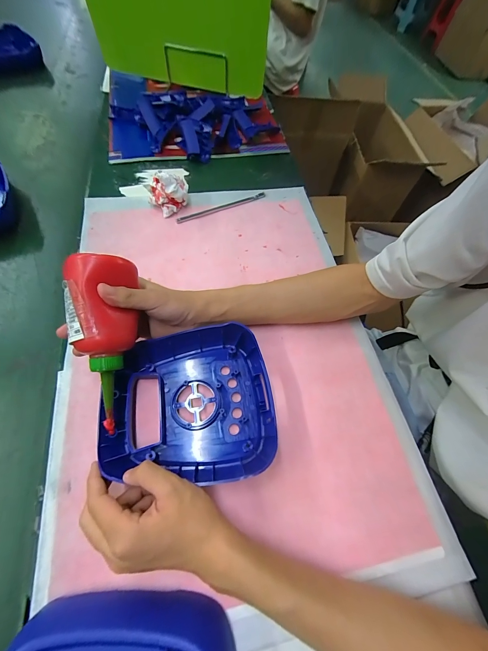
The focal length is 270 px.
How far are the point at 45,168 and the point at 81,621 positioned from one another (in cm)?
65.7

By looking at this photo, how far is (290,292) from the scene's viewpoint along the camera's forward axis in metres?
0.352

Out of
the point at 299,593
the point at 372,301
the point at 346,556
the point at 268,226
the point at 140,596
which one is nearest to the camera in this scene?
the point at 299,593

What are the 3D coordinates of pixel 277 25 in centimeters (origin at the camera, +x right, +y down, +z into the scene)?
(14.2, -126.4, 115.1)

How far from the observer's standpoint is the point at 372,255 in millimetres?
1181

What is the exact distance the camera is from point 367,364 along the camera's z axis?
0.365m

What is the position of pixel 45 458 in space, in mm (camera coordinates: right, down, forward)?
(-212, 142, 292)

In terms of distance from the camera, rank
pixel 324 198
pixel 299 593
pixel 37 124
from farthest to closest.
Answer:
pixel 324 198, pixel 37 124, pixel 299 593

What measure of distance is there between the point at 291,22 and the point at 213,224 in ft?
3.979

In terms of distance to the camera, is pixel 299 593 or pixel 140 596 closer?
pixel 299 593

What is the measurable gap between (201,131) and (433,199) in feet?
3.645

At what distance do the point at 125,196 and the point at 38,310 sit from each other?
24.6 cm

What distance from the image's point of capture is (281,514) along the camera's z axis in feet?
0.902

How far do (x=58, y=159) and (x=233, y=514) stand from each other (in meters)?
0.668

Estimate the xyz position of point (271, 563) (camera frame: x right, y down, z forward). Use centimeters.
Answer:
(2.4, 20.2, 22.7)

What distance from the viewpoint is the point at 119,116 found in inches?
23.80

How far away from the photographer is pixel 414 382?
43.2cm

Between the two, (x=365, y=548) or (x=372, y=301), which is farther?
(x=372, y=301)

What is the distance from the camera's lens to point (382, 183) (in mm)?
1135

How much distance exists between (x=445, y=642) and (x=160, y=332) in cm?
37.3

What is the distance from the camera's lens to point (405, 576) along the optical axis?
0.254 metres

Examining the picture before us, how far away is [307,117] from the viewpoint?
110.3 cm

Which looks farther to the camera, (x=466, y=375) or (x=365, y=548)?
(x=466, y=375)
